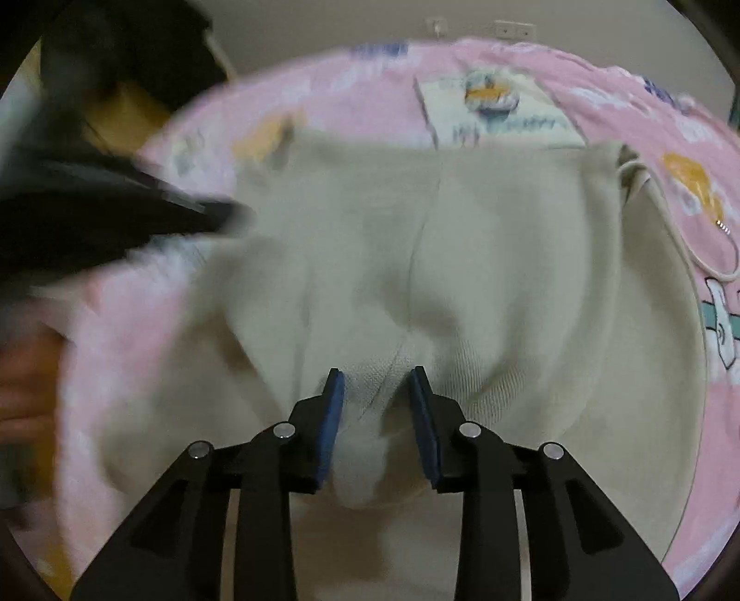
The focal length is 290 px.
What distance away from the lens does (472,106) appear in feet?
0.73

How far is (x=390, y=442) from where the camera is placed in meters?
0.12

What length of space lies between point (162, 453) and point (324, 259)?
20.6 cm

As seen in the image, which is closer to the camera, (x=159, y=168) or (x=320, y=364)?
(x=320, y=364)

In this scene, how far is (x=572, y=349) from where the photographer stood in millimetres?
118

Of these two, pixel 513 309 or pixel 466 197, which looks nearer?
pixel 513 309

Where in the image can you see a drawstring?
[707, 270]

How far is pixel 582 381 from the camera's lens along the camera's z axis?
0.373 feet

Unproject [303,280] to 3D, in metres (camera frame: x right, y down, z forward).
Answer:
(-0.040, -0.016, 0.164)

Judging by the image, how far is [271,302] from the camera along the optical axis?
16.5 cm

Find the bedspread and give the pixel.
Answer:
(601, 106)

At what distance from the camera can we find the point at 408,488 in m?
0.12

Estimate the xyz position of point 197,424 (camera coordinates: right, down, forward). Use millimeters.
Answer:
(-126, 85, 167)

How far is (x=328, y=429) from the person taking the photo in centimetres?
8.8

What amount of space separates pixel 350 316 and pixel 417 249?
51 millimetres

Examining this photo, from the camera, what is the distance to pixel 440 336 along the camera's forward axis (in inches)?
5.30

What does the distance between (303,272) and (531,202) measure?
0.484 feet

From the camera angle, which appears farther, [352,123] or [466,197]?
[352,123]

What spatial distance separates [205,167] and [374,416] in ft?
1.34
